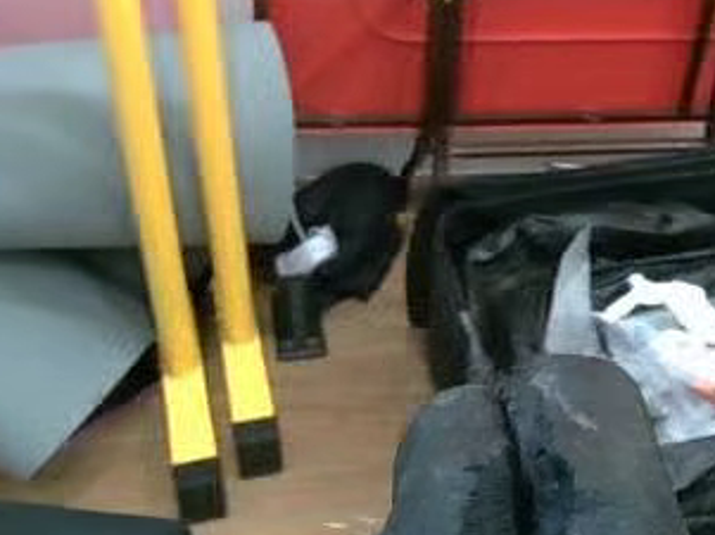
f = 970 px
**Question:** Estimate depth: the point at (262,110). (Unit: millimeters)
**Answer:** 1082 mm

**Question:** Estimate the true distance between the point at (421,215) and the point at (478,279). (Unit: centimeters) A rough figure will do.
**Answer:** 12 cm

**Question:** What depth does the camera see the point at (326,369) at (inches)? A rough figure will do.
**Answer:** 48 in

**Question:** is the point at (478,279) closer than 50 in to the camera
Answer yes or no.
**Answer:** Yes

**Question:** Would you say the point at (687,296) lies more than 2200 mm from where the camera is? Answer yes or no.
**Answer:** No

